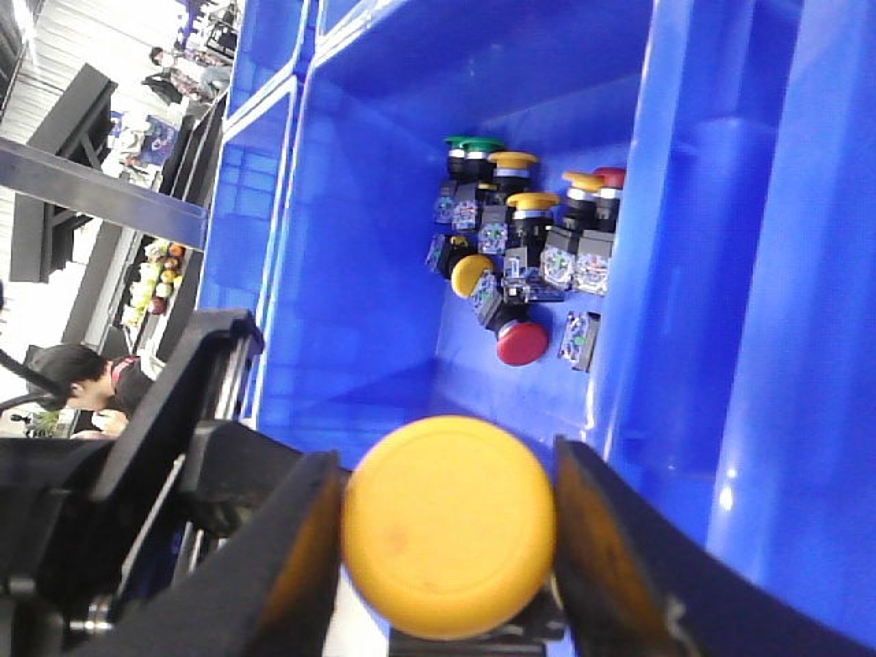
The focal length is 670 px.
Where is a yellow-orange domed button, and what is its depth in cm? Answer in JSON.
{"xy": [448, 530], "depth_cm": 10.4}
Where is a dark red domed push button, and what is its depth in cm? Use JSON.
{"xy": [522, 345], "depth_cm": 48.0}
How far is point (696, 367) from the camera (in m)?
0.20
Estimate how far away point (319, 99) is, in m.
0.56
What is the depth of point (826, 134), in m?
0.15
